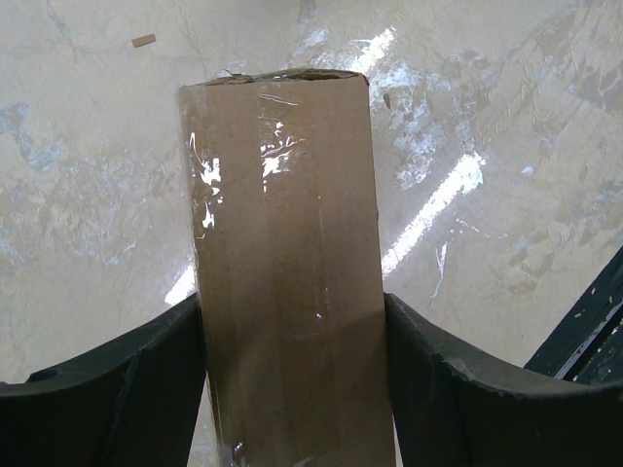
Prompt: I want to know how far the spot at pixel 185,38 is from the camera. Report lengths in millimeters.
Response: Approximately 292mm.

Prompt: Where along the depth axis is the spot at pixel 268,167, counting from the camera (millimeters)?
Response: I'd say 120mm.

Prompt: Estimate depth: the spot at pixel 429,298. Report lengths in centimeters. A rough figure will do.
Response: Close to 32cm.

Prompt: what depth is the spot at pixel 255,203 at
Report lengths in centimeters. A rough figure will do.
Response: 12cm from the camera.

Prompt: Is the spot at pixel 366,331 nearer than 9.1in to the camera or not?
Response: yep

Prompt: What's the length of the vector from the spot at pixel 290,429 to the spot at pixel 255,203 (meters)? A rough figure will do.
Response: Looks like 0.07m.

